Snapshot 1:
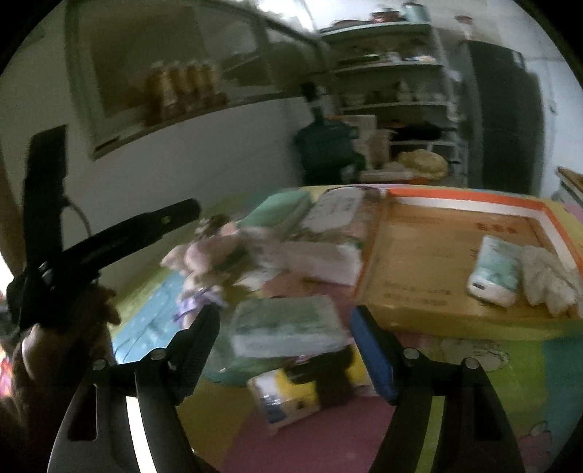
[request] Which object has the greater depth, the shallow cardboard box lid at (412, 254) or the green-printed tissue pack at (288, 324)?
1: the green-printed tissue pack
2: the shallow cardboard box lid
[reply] 2
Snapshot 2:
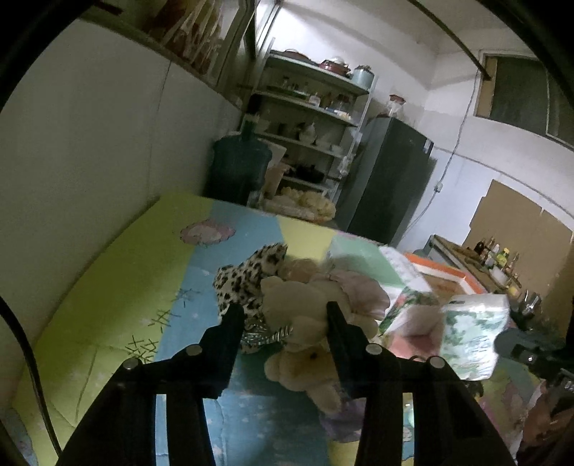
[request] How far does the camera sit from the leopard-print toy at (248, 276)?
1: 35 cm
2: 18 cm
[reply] 2
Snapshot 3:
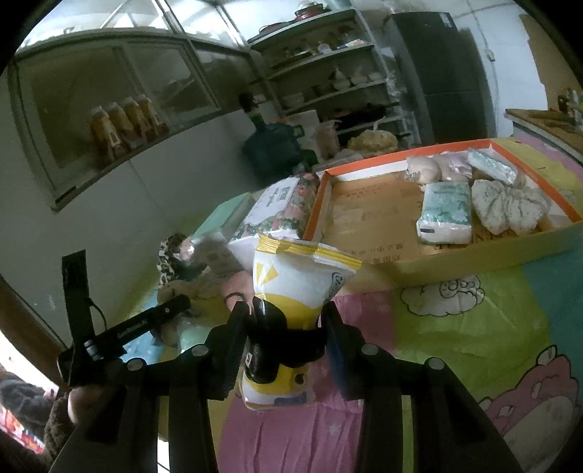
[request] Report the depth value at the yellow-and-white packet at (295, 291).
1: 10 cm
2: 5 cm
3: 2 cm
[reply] 1
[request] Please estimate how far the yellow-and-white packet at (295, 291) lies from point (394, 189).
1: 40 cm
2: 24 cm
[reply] 2
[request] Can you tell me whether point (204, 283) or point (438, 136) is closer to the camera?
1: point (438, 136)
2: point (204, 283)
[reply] 2
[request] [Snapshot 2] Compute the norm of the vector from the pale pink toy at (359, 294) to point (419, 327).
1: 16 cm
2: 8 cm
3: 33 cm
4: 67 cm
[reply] 1
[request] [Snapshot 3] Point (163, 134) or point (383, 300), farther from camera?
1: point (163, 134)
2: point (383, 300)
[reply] 1
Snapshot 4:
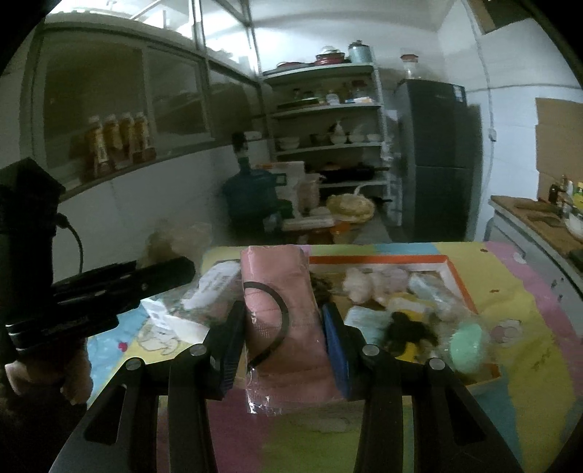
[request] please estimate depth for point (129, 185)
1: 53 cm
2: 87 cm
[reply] 1
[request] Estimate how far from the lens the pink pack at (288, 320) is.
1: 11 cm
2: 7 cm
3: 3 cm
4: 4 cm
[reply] 1
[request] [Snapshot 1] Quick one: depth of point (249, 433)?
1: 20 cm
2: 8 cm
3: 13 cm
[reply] 3
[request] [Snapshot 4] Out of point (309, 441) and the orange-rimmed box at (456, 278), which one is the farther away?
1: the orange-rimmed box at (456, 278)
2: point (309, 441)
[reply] 1
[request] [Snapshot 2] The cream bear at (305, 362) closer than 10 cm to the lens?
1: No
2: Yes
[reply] 1
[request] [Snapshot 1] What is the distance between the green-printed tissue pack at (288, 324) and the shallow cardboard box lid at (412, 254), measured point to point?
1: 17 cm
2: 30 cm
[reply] 1
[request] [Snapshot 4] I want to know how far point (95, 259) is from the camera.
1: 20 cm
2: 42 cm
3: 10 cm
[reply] 2
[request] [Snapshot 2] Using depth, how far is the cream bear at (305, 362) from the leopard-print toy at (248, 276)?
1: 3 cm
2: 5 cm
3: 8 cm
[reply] 3
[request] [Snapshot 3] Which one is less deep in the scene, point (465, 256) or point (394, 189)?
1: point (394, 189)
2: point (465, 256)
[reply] 2
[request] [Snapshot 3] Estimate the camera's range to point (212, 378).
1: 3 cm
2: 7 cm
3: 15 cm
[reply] 2
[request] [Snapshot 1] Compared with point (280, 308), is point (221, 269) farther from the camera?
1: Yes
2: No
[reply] 1
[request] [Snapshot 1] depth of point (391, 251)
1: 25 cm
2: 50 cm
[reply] 1
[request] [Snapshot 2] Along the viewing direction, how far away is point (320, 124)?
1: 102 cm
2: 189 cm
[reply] 2
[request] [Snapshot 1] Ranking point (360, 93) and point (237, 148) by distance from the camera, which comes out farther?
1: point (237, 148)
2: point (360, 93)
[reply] 2
